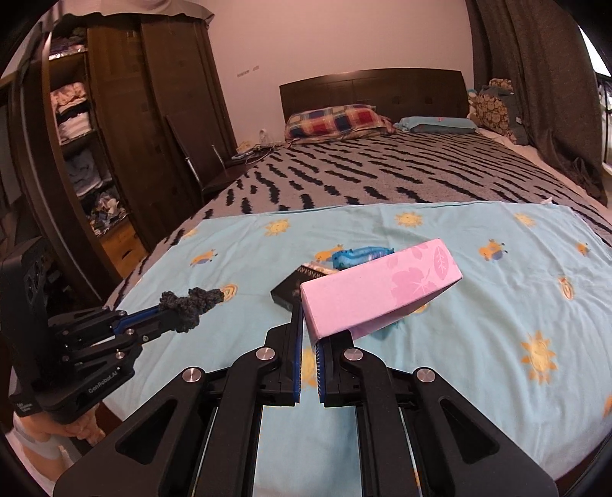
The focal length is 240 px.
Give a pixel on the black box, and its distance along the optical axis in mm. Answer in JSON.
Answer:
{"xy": [288, 291], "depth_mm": 326}

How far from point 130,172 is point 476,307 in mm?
1535

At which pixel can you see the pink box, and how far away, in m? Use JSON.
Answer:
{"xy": [379, 293], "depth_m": 0.094}

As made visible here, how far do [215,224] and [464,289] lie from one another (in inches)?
23.76

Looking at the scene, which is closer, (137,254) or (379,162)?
(379,162)

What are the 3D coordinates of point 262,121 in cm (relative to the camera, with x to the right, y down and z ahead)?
(-35.9, -111.1, 178.1)

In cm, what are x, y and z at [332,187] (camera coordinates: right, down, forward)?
(8.4, -19.4, 68.9)

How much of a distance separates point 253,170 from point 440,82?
1.547m

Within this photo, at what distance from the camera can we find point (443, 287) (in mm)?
96

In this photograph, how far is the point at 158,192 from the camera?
4.078ft

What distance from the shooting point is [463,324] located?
218 millimetres

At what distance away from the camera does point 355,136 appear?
1279mm

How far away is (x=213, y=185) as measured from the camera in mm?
1401

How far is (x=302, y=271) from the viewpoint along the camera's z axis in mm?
354

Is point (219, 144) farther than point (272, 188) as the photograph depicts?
Yes

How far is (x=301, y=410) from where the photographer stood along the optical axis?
0.637 feet

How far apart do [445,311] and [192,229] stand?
0.650 m

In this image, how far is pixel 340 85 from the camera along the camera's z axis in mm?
1445

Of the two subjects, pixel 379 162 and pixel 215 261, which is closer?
pixel 215 261
